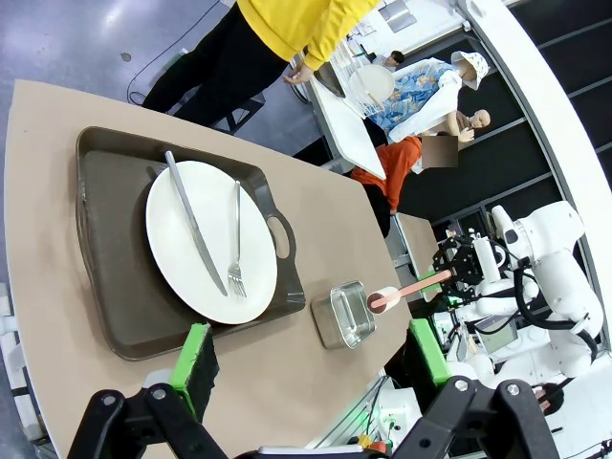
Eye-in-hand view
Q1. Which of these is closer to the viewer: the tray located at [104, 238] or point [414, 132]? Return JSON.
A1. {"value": "tray located at [104, 238]"}

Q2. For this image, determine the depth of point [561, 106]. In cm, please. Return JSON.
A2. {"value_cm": 339.3}

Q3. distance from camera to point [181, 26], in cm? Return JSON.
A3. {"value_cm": 206.6}

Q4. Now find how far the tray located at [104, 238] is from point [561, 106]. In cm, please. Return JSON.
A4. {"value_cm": 495.0}

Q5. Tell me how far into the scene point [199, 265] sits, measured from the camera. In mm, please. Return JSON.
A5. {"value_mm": 461}

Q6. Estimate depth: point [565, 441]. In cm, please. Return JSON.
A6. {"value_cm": 221.9}

